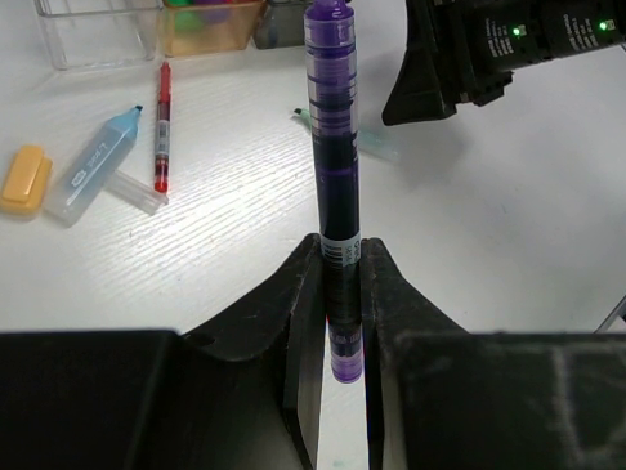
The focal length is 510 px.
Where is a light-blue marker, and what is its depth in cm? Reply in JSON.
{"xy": [72, 193], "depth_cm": 34.0}
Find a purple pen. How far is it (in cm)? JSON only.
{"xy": [327, 19], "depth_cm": 8.9}
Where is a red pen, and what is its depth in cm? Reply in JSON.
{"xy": [164, 99], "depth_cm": 39.5}
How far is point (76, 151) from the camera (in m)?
0.361
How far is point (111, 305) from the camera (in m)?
0.329
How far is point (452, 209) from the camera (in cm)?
46.9
